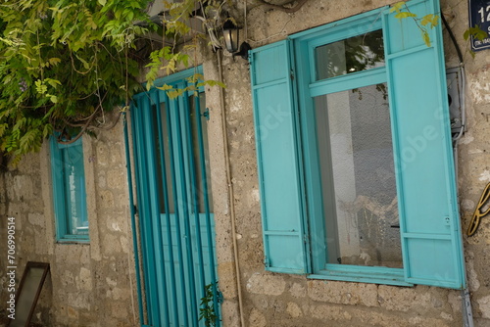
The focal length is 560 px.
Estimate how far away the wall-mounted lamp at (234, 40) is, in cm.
446.9
